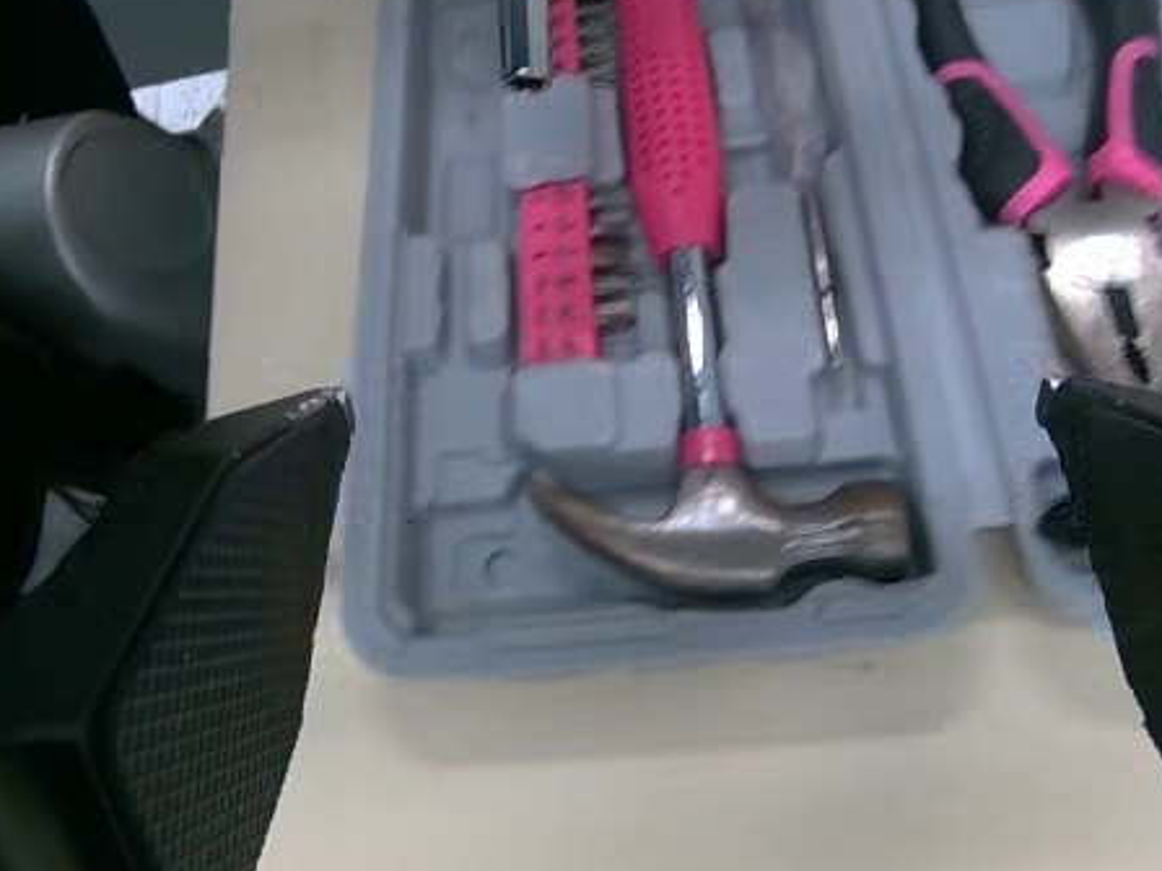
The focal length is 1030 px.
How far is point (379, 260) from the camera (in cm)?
23.1
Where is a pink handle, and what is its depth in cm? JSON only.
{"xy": [678, 172], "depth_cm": 23.3}
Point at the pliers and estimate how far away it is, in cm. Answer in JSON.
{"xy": [1108, 265], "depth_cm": 20.9}
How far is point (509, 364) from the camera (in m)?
0.226
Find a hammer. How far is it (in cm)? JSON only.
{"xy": [730, 543], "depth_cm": 19.4}
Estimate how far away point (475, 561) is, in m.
0.214
